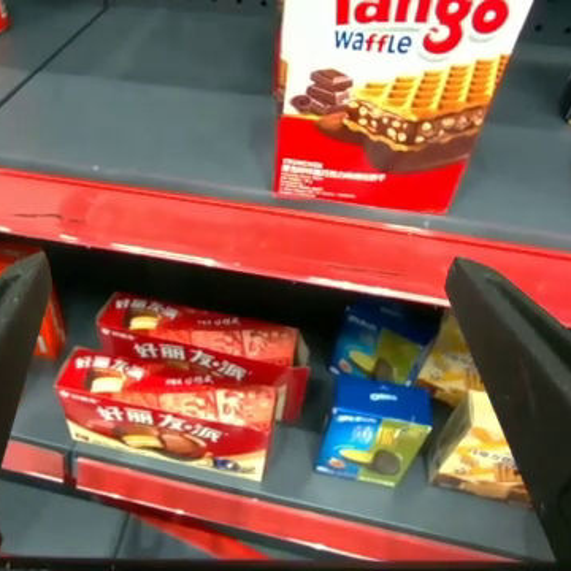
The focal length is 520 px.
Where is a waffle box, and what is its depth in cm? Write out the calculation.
Position in the image: (395, 64)
Edge pixels: (286, 98), (487, 107)
Size in pixels = sqrt((487 - 286)^2 + (107 - 98)^2) = 201 px
True size: about 9.7 cm
Depth = focal length * true size / size in pixels = 520 * 9.7 / 201 = 25.1 cm
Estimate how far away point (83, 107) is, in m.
0.362
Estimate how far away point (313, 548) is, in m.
0.645
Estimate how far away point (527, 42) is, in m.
0.466
